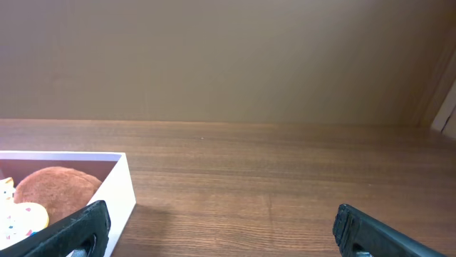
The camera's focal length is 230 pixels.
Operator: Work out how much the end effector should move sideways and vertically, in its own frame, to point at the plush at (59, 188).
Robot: left by 194 mm, down by 103 mm
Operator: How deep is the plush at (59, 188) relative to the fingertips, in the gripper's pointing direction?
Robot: 140 mm
